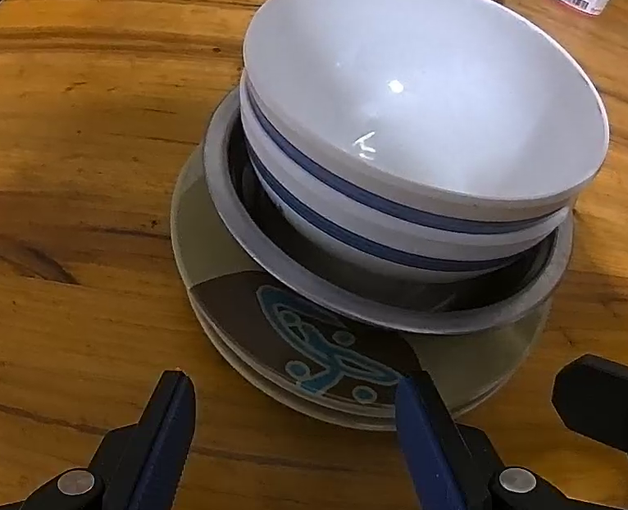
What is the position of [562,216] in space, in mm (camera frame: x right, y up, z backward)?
(68, 10, -126)

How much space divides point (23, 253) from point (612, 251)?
300 millimetres

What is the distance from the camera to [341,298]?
127 millimetres

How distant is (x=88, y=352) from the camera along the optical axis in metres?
0.173

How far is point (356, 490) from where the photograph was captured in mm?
161

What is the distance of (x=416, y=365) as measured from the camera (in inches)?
6.19

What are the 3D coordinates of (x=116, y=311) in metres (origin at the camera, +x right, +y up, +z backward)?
(-0.076, -0.022, -0.184)

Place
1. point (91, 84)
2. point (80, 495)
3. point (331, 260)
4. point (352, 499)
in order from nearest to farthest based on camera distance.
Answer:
point (80, 495) → point (331, 260) → point (352, 499) → point (91, 84)

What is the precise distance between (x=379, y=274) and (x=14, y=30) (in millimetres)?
320

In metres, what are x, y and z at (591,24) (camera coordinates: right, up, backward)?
(0.316, 0.258, -0.462)

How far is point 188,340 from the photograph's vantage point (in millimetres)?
183

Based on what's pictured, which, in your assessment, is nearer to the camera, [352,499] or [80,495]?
[80,495]

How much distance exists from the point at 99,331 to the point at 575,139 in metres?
0.180

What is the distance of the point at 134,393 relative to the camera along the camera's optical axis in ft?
0.549

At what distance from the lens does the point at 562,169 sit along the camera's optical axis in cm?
13.5

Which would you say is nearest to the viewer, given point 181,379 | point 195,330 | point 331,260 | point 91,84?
point 181,379

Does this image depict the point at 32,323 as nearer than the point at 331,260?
No

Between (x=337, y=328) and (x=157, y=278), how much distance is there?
0.079 meters

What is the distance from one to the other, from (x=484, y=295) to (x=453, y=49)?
89 mm

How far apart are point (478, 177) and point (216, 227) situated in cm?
9.2

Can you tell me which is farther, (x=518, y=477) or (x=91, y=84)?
(x=91, y=84)

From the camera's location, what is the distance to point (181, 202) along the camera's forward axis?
0.574 feet

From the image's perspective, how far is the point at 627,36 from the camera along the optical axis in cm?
47.8
